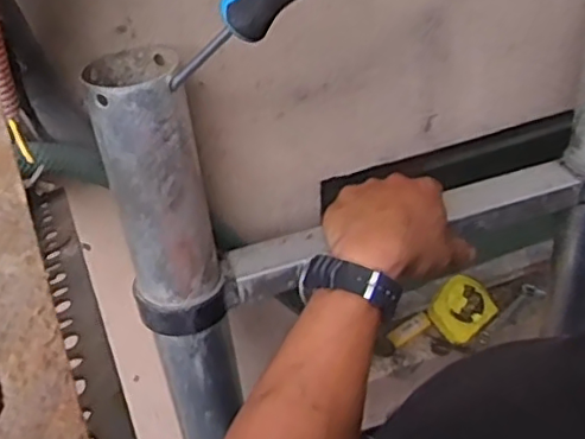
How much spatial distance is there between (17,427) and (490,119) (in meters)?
0.586

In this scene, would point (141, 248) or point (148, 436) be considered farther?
point (148, 436)

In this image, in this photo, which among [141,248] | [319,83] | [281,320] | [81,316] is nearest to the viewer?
[81,316]

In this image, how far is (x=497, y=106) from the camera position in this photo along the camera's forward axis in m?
0.625

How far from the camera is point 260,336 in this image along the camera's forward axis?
752mm

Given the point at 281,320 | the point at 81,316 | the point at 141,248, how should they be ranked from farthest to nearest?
the point at 281,320 > the point at 141,248 > the point at 81,316

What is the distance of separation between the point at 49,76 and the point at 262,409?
0.836 ft

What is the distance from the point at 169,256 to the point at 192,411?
0.543ft

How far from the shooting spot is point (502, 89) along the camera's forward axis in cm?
61.5

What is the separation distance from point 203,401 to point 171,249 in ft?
0.524

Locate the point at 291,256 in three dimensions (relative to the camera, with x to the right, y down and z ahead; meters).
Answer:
(-0.001, 0.030, 0.548)

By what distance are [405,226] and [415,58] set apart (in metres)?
0.143

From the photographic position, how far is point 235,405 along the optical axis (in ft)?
1.968

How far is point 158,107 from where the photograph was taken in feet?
1.394

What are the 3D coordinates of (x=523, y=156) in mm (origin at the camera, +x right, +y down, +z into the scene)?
(286, -78, 857)

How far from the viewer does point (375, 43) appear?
0.531 metres

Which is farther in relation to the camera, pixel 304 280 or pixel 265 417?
pixel 304 280

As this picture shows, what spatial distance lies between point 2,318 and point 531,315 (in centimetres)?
92.7

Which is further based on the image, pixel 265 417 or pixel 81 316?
pixel 265 417

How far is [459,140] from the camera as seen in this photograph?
629mm

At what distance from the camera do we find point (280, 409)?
449 millimetres

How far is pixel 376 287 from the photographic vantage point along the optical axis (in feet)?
1.583

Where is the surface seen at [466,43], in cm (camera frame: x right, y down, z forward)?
(14.3, -14.4, 56.6)
